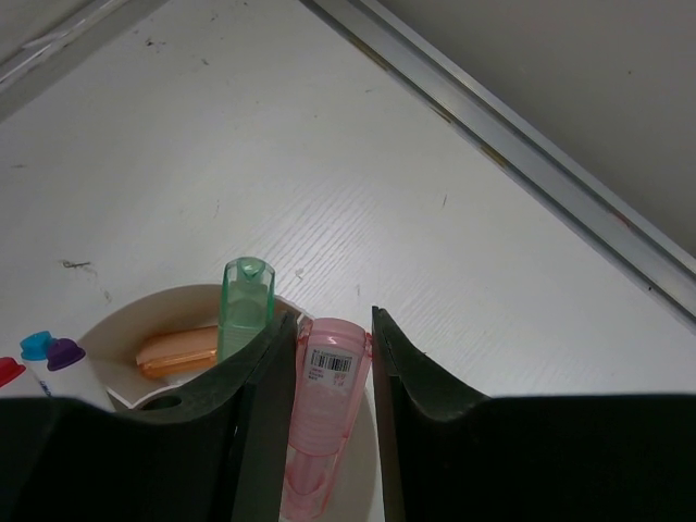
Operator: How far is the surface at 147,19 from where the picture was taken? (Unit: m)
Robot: 0.331 m
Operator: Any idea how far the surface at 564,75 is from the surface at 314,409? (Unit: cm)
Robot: 30.8 cm
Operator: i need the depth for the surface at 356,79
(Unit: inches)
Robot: 13.1 in
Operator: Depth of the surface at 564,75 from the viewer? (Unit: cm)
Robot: 31.9 cm
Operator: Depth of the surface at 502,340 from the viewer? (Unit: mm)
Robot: 294 mm
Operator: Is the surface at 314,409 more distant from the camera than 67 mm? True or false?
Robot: true
